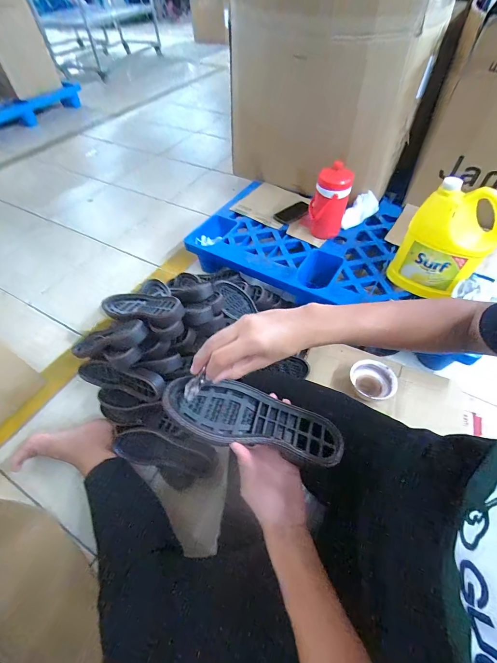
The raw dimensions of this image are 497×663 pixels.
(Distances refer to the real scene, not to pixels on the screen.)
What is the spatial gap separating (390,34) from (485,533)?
3.476 feet

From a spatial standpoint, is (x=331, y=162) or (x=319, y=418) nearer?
(x=319, y=418)

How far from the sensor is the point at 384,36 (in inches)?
29.46

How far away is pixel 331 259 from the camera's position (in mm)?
1018

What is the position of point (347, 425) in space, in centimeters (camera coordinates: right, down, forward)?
(16.0, 15.3, 47.2)

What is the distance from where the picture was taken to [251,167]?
143.6 centimetres

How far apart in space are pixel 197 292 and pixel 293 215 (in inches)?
22.60

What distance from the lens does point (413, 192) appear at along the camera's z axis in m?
1.128

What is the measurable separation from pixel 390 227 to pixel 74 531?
1.355 metres

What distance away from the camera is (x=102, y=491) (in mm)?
617

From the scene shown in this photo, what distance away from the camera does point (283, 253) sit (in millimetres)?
1029

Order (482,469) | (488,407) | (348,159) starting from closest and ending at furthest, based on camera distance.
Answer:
(482,469)
(488,407)
(348,159)

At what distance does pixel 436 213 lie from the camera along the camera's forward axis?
2.343 ft

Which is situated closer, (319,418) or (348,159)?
(319,418)

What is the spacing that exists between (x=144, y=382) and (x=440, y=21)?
1239 millimetres

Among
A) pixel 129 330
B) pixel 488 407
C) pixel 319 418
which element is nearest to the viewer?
pixel 319 418

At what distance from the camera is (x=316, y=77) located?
0.932 m

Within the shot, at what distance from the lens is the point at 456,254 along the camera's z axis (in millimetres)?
740

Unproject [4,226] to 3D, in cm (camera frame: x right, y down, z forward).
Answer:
(-122.6, -52.8, 146.5)

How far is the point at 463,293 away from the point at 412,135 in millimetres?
656

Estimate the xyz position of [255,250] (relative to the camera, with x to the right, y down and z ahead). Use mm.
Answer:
(25, -288, 1040)

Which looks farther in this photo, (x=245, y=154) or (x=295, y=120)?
(x=245, y=154)

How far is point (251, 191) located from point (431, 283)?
0.788m
